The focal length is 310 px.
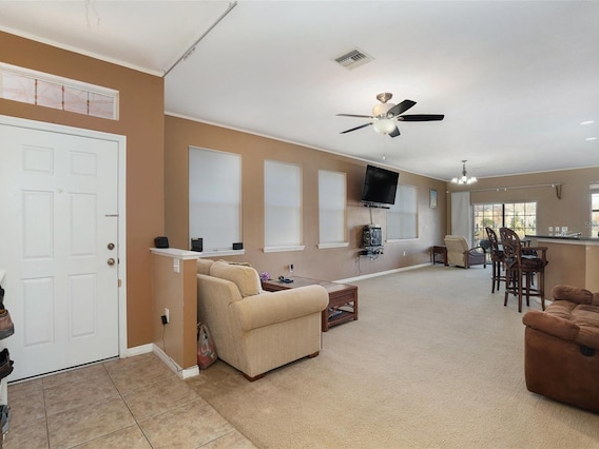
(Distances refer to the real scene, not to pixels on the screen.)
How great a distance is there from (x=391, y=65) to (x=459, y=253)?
24.3 ft

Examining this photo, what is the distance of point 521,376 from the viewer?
270cm

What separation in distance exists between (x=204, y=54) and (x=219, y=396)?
2.86 meters

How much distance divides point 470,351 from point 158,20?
4.06m

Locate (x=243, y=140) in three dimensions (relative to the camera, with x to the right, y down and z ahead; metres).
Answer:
(-0.91, -1.33, 4.97)

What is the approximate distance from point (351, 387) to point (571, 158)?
7.82 m

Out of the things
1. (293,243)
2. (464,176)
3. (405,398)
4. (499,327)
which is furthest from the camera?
(464,176)

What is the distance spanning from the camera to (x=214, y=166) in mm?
4608

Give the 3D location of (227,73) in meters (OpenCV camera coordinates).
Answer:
(-0.73, -1.52, 3.13)

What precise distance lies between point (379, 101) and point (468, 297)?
3.75 meters

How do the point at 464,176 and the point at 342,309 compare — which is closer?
the point at 342,309

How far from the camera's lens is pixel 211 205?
4.56 metres

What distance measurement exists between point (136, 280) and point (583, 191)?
404 inches

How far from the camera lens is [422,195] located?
9.43 metres

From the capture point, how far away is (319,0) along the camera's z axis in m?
2.15

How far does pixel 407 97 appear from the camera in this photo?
12.5 ft

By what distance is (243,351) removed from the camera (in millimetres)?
2498

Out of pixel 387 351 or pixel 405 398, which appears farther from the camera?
pixel 387 351

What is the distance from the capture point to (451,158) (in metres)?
7.19

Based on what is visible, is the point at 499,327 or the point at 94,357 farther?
the point at 499,327

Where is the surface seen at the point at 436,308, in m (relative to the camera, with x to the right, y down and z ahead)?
(2.05, 1.26, 4.85)

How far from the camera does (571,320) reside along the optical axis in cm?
241

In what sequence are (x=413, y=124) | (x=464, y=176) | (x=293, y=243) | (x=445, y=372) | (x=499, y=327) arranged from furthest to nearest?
(x=464, y=176) > (x=293, y=243) > (x=413, y=124) > (x=499, y=327) > (x=445, y=372)
